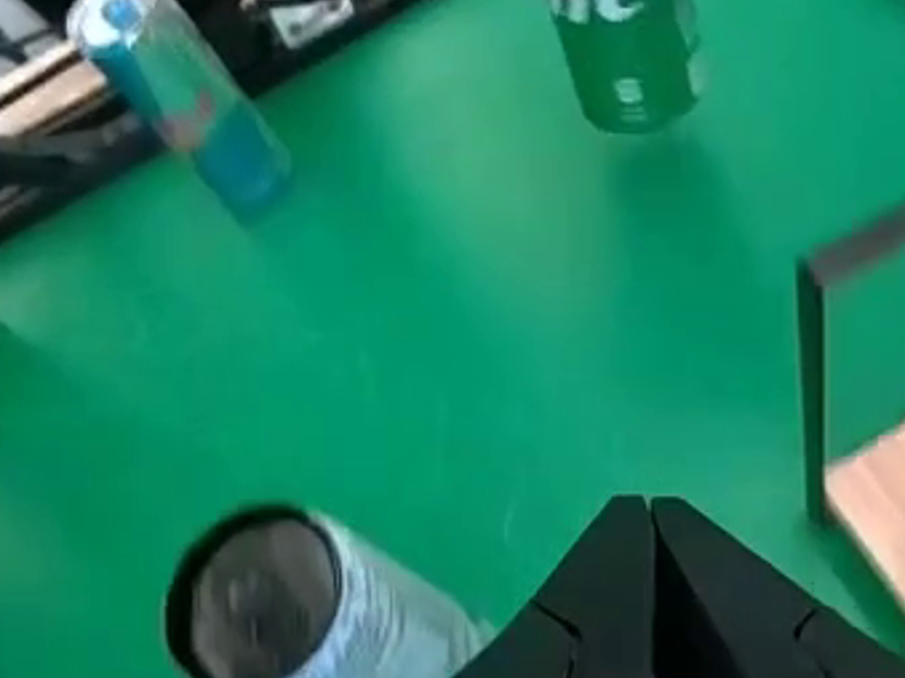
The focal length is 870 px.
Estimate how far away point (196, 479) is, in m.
0.456
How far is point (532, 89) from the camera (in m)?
0.530
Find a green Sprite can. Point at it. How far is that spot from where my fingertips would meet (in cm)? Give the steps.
Where the fingertips would meet: pixel (657, 535), depth: about 10.9 cm
Green Sprite can: pixel (626, 20), depth: about 38.0 cm
Forward = object depth - fingertip depth = 38.0 - 10.9 = 27.1 cm
Right of the fingertips: about 1.3 cm
Down from the fingertips: about -18.1 cm
Total distance = sqrt(forward^2 + right^2 + down^2) = sqrt(27.1^2 + 1.3^2 + (-18.1)^2) = 32.6 cm
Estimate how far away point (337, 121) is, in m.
0.558
